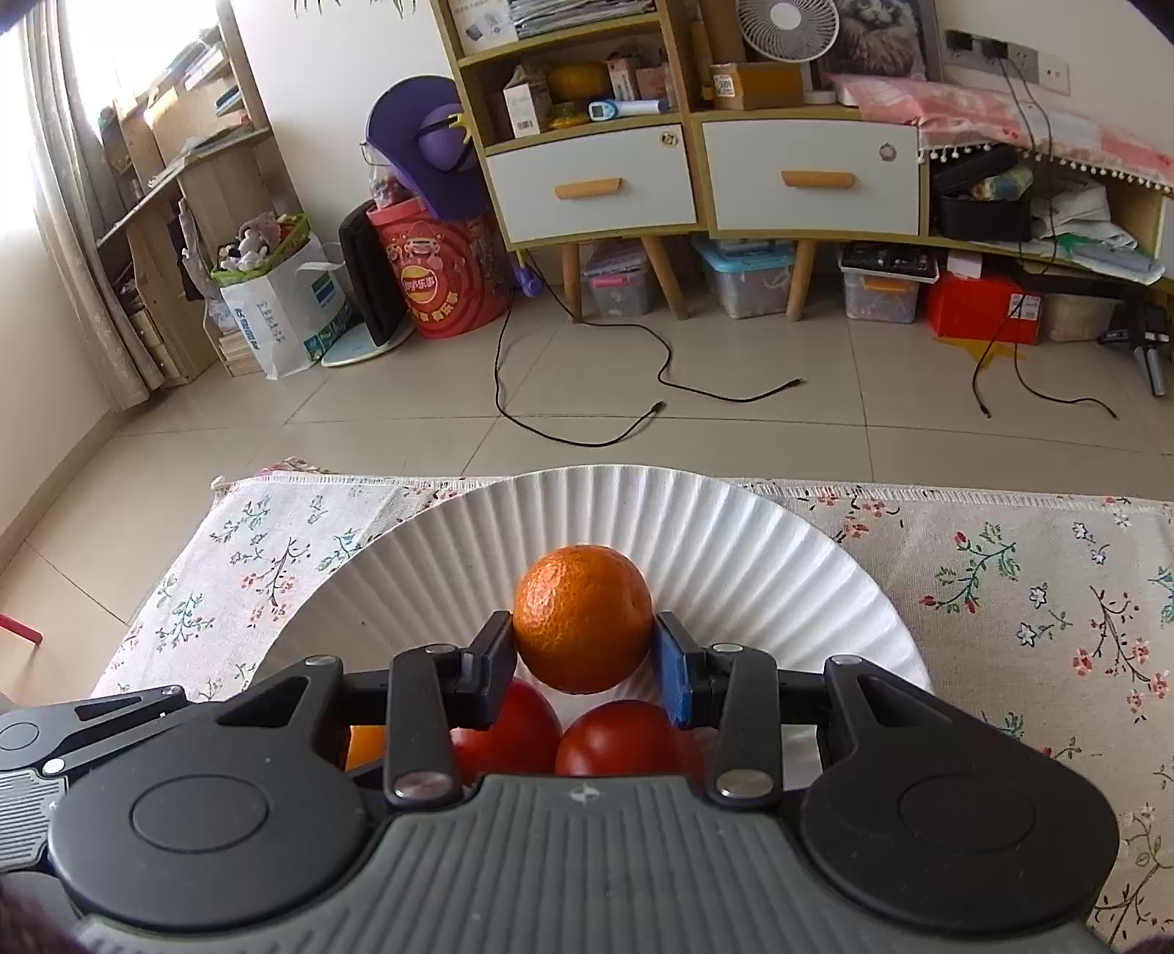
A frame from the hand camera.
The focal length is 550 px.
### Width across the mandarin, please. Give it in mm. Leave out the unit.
34

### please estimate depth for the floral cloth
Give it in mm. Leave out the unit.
155

